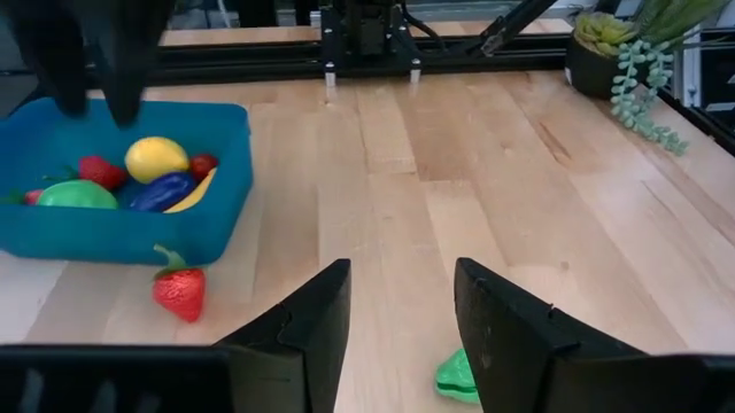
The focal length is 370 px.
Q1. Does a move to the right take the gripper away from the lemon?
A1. yes

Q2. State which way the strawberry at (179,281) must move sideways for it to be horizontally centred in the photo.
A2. right

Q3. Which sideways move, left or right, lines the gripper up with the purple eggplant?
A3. left

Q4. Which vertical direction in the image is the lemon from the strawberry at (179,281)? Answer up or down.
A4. up

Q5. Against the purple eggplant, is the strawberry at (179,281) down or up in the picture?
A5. down

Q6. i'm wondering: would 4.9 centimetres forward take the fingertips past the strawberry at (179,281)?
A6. no

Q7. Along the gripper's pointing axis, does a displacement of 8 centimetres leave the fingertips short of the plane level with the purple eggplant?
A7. yes

